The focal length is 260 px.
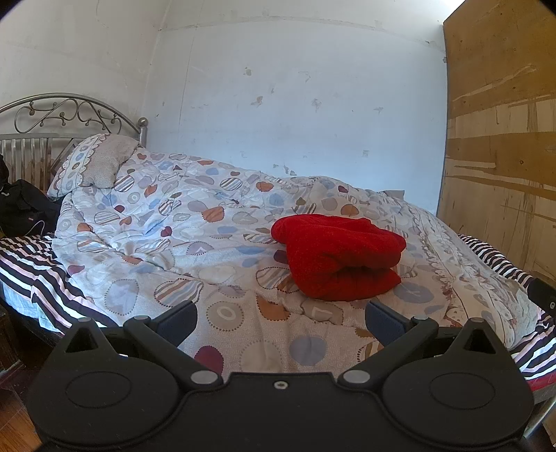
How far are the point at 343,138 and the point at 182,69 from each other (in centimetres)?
136.2

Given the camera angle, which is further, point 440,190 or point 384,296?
point 440,190

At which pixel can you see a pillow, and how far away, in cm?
(99,163), 76.9 cm

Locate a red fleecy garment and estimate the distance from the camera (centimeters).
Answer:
(339, 256), 36.2 centimeters

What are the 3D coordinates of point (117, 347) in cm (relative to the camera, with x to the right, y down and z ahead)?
(-6.4, 4.1, 8.0)

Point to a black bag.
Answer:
(24,209)

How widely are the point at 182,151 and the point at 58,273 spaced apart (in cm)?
161.9

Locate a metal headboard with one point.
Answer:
(66,111)

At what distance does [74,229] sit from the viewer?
1.918ft

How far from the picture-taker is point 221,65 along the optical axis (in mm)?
1586

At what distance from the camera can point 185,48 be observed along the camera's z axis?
156.1cm

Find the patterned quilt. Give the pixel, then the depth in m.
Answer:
(209, 243), 0.525 m

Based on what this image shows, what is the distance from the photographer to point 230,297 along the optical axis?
36.2cm

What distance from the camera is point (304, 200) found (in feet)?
2.85

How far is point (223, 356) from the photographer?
28.7cm

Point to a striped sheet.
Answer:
(31, 275)

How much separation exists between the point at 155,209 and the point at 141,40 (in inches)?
70.84

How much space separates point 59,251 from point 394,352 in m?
0.69

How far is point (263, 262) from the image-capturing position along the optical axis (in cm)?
47.6

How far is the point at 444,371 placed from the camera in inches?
2.15

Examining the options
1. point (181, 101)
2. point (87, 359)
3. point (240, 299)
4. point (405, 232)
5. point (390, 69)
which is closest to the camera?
point (87, 359)

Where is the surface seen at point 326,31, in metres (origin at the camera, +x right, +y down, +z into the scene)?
(0.324, -1.518, 1.420)

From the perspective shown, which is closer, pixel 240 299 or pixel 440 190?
pixel 240 299
